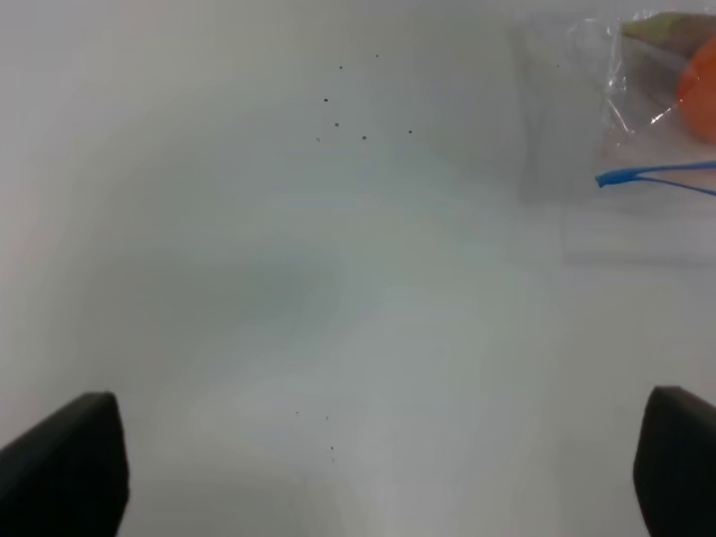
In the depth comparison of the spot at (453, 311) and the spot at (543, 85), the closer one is the spot at (453, 311).
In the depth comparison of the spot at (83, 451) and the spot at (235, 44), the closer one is the spot at (83, 451).
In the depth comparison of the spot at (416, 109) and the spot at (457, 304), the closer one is the spot at (457, 304).
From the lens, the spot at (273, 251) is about 434mm away.
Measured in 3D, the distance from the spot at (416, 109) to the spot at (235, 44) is 149mm.
